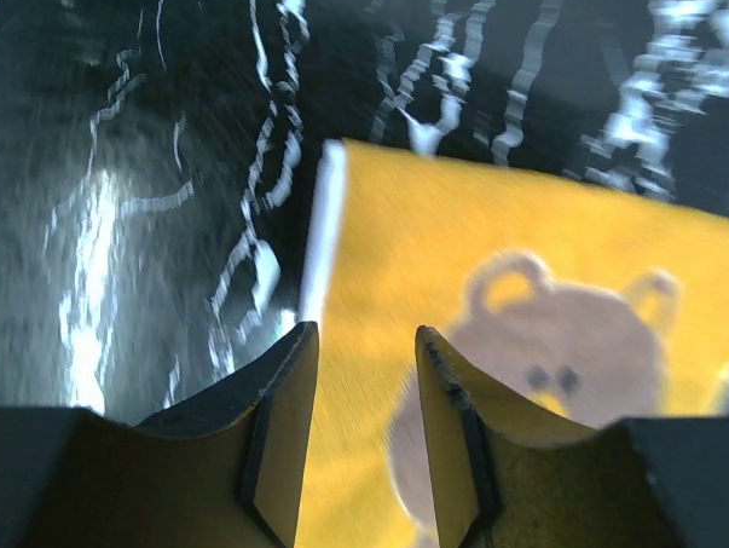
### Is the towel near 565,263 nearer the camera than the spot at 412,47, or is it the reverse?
The spot at 412,47

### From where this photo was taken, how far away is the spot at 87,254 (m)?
~0.166 m

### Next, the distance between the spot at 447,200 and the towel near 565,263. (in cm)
~6.4 cm

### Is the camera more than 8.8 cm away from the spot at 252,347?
Yes

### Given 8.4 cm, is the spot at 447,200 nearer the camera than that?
No

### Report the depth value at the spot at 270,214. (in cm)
~17.9 cm

